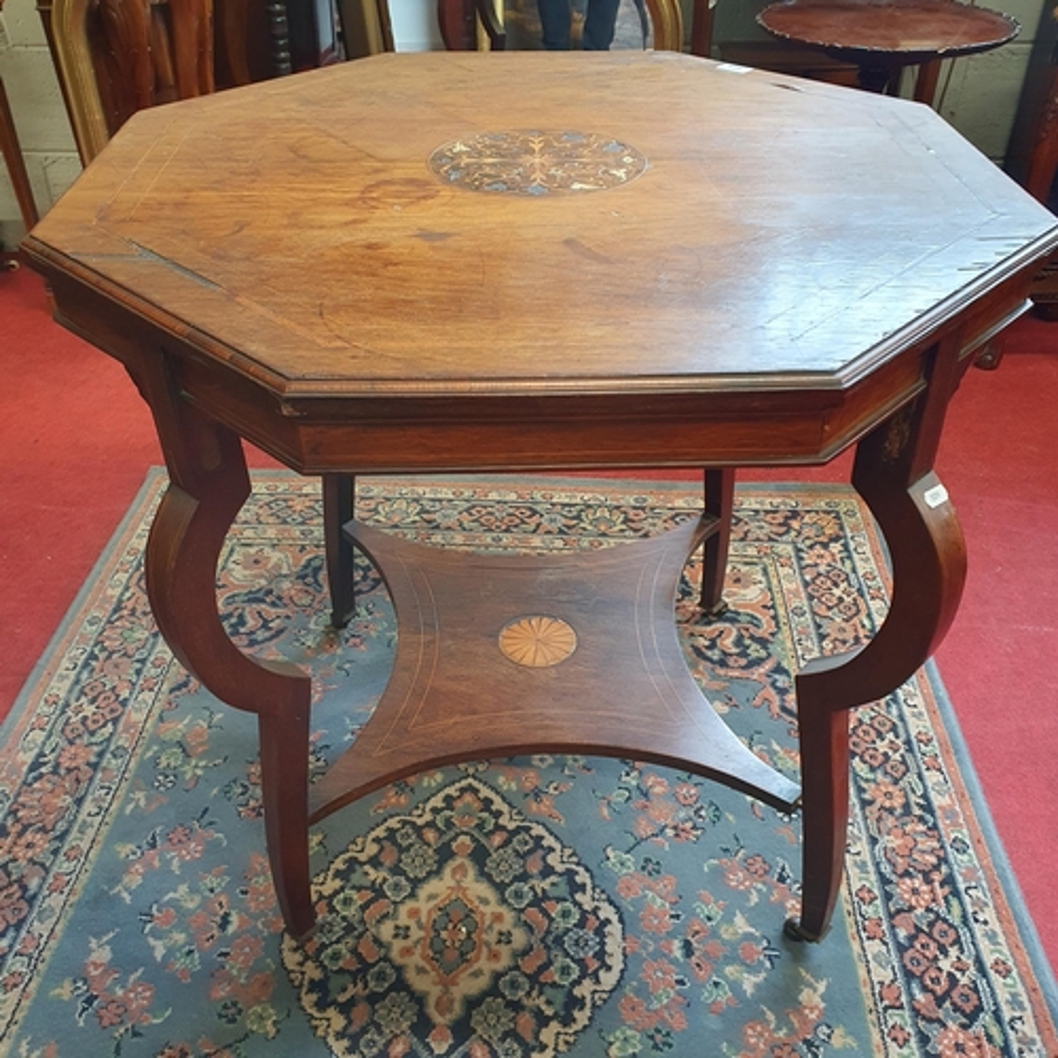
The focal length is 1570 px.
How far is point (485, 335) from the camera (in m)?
1.45
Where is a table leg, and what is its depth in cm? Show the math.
Position in the image: (898, 633)
Edge pixels: (800, 938), (953, 345)
Size in the image = √((953 - 800)² + (938 - 345)²) = 612 px
Physical size ≈ 64.0 cm
Distance = focal length · physical size / size in the image = 1570 · 64.0 / 612 = 164.2 cm
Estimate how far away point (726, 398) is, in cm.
140.0
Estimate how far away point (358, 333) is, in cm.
145.2
